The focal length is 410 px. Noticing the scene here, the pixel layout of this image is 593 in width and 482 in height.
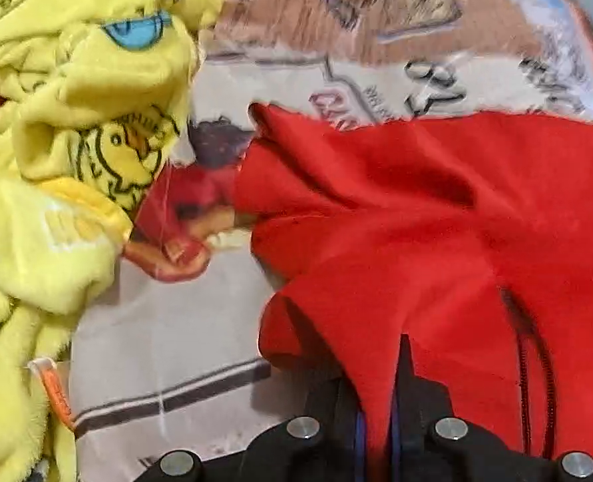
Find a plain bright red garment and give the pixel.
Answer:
[544, 242]

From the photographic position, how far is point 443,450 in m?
0.069

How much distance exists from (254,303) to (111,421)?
0.113 m

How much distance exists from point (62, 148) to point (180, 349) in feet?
0.489

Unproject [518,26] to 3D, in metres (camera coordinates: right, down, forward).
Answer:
(0.277, -0.286, 0.422)

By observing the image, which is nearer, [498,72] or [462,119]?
[462,119]

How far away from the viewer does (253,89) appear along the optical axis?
15.37 inches

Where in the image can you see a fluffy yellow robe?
[18, 230]

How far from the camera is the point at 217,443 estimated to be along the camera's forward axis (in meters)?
0.186

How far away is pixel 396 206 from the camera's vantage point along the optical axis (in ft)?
0.807

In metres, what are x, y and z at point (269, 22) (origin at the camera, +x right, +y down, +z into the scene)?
(-0.040, -0.242, 0.411)

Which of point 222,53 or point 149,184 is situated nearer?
point 149,184

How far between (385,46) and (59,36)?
36.5cm

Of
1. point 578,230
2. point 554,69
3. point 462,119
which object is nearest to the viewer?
point 578,230

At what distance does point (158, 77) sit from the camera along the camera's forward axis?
26.4 cm

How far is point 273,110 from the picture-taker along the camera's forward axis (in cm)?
29.2

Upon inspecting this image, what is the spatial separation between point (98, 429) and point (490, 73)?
18.80 inches

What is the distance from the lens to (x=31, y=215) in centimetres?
21.1

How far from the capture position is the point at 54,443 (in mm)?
203
